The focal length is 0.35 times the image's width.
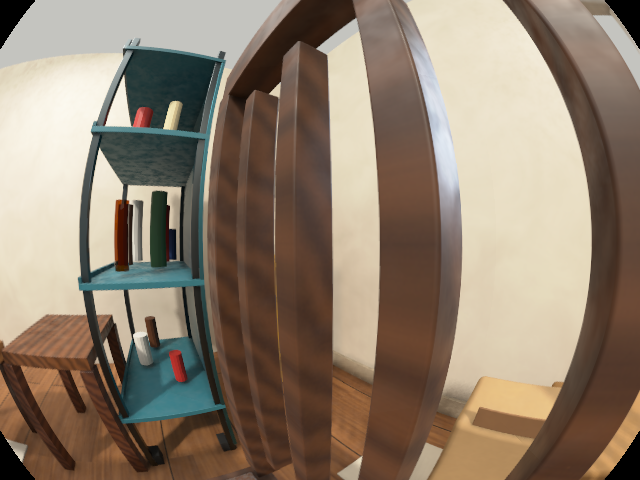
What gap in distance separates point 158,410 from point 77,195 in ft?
5.228

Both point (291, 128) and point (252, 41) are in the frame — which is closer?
point (291, 128)

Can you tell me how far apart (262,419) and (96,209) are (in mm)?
1857

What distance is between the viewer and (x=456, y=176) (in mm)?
77

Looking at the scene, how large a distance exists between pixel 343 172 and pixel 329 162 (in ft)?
4.657

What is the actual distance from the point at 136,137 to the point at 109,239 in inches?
45.78

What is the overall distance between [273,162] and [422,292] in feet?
0.596

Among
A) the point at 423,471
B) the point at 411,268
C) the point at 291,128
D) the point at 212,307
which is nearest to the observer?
the point at 411,268

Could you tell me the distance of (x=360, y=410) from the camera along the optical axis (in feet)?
3.278

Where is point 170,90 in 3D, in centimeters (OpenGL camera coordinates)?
(-72.6, 72.6, -74.6)

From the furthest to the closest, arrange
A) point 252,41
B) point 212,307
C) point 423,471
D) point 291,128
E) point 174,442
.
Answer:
point 174,442
point 423,471
point 212,307
point 252,41
point 291,128

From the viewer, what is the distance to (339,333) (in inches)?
60.19

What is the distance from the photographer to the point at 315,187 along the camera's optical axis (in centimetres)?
13.3

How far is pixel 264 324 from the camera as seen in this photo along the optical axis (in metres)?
0.195

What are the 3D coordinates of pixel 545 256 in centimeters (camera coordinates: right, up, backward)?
(90.8, -6.6, -57.4)

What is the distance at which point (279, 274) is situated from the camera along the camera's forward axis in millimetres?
137

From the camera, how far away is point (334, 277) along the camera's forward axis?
157.1 centimetres

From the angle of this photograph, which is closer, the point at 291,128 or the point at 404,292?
the point at 404,292

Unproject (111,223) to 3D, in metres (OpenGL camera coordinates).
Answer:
(-1.538, 0.122, -1.145)

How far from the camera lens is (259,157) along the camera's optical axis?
19.3 centimetres

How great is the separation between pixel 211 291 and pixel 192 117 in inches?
49.87

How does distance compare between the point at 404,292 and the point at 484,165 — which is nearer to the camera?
the point at 404,292

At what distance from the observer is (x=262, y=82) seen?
0.729 feet
